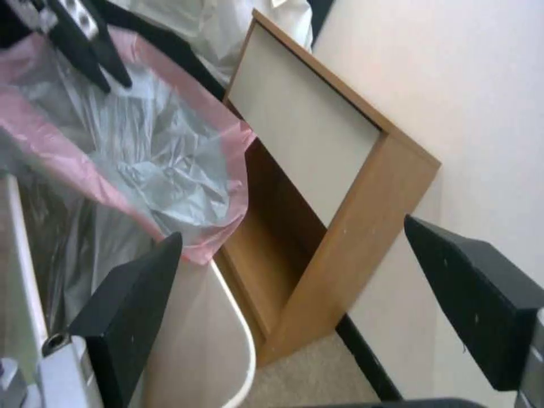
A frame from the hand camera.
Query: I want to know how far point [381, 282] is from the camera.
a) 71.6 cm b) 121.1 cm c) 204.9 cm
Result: a
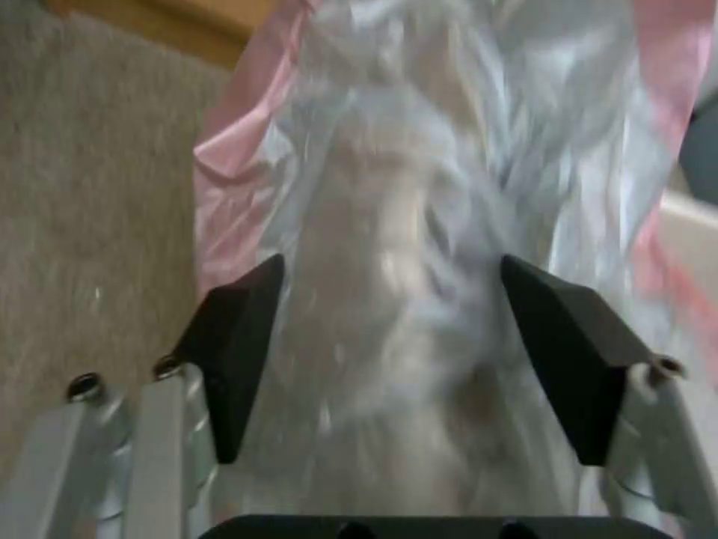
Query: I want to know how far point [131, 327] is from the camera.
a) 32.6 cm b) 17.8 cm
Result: a
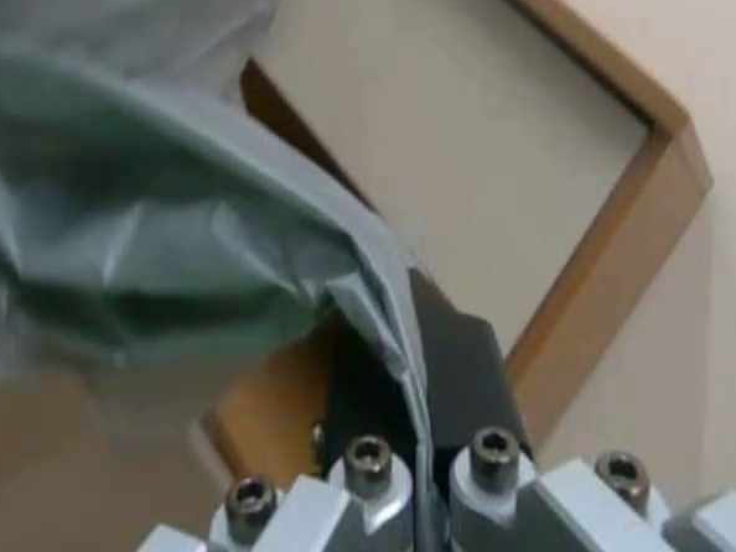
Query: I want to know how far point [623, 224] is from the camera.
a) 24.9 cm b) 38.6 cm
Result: b
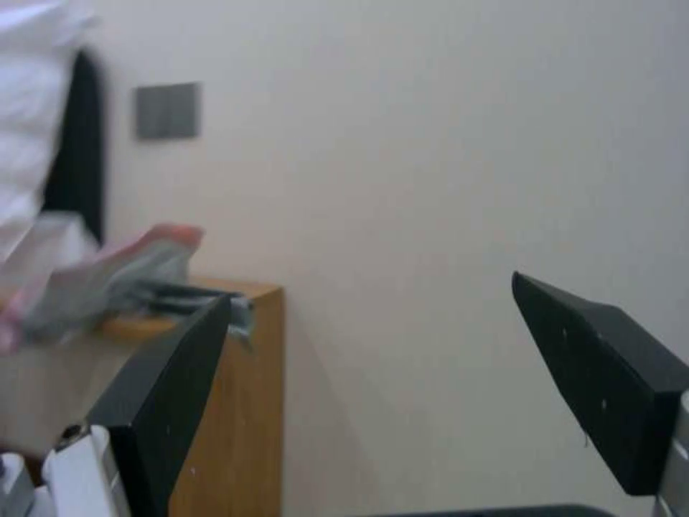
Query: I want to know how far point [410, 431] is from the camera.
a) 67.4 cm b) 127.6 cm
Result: a
